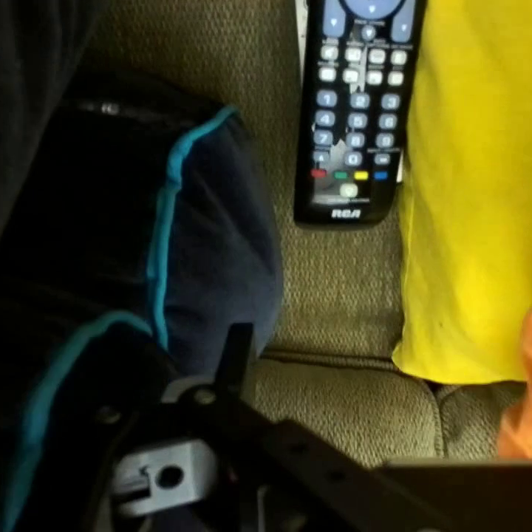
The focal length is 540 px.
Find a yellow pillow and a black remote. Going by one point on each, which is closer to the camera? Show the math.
Yellow pillow: pixel (507, 106), depth ≈ 19.7 cm
Black remote: pixel (362, 41), depth ≈ 22.3 cm
Compare the depths: 19.7 < 22.3
Closer to the camera: yellow pillow
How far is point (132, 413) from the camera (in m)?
0.110
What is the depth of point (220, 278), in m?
0.211
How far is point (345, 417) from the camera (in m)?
0.325
